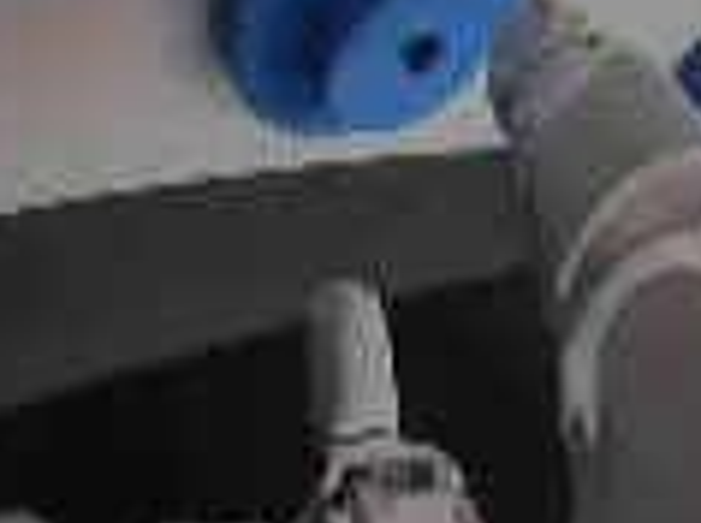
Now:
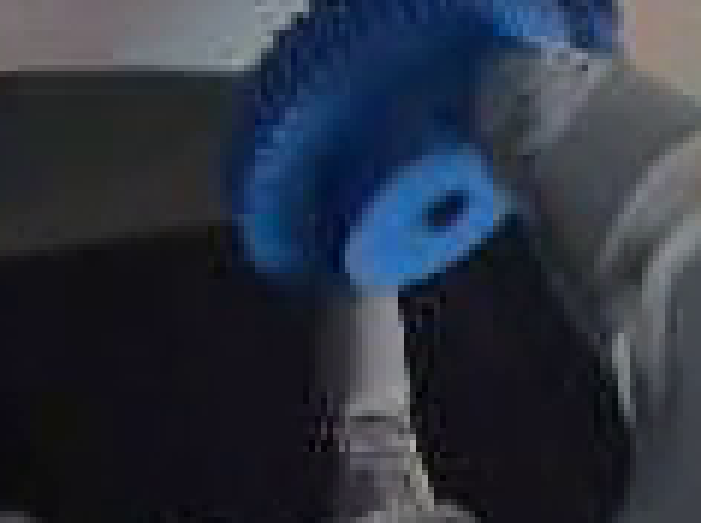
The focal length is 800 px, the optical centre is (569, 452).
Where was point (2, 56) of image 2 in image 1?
[263, 154]
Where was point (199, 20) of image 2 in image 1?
[420, 110]
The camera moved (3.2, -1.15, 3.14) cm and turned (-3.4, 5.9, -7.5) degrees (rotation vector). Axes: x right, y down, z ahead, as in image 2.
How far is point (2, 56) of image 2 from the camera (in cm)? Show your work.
Match in image 1: (263, 154)
Lens distortion: too large to triangulate
Estimated depth ≈ 12.3 cm
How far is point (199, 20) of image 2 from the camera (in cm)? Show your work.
Match in image 1: (420, 110)
Lens distortion: too large to triangulate
Estimated depth ≈ 14.8 cm
